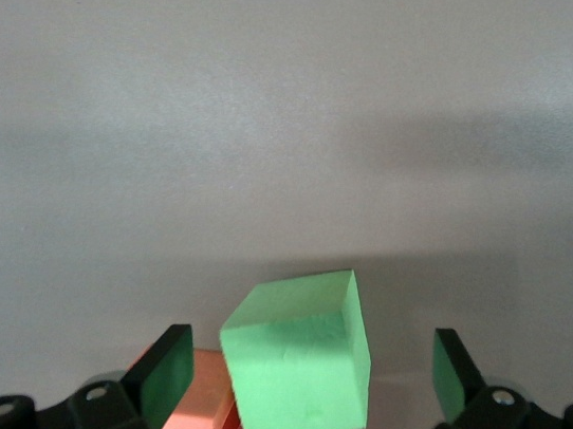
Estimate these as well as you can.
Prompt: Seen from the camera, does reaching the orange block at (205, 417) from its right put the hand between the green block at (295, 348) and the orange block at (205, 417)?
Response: yes

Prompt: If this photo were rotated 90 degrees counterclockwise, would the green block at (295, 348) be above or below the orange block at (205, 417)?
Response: above

